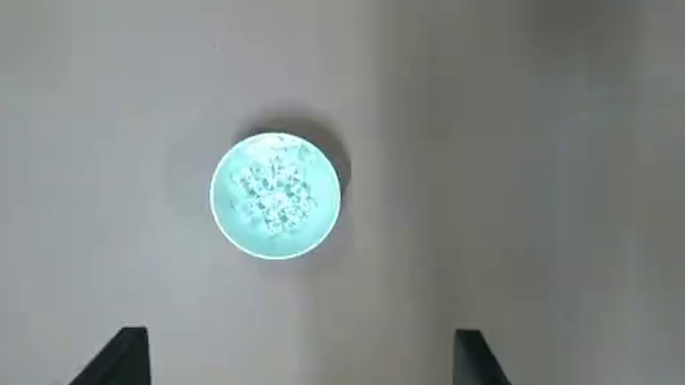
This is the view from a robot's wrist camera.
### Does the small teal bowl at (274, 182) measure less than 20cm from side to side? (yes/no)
yes

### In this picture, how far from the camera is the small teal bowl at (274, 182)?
Roughly 57cm.

